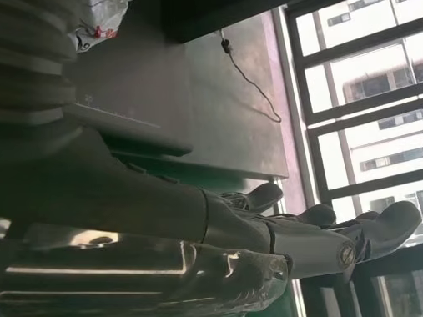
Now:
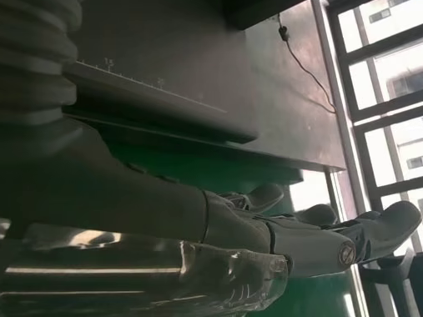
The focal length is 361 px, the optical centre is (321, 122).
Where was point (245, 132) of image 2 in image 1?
[180, 145]
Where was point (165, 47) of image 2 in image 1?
[95, 65]
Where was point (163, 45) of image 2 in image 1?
[92, 62]
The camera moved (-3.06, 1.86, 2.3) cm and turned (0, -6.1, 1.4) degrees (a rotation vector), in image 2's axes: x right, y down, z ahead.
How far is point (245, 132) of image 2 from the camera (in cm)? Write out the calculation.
In image 1: (180, 145)
Lens distortion: small
Without the rotation = (180, 145) rotated by (0, 6.1, -1.4) degrees = (223, 147)
Shift in x = 223 - 245 = -22 px
Pixels from centre = 223 - 321 = -98 px
Depth = (focal length · move right - pixels from centre · move ahead) / shift = (361 · (-3.06) - (-98) · 2.3) / (-22) = (-1104.66 - (-225.4)) / (-22) = -879.26 / (-22) = 40.0 cm
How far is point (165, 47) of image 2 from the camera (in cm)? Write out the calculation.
In image 1: (95, 65)
Lens distortion: small
Without the rotation = (95, 65) rotated by (0, 6.1, -1.4) degrees = (144, 73)
Shift in y = 73 - 47 = 26 px
Pixels from centre = 73 - 122 = -49 px
Depth = (focal length · move down - pixels from centre · move ahead) / shift = (361 · 1.86 - (-49) · 2.3) / 26 = (671.46 - (-112.7)) / 26 = 784.16 / 26 = 30.2 cm
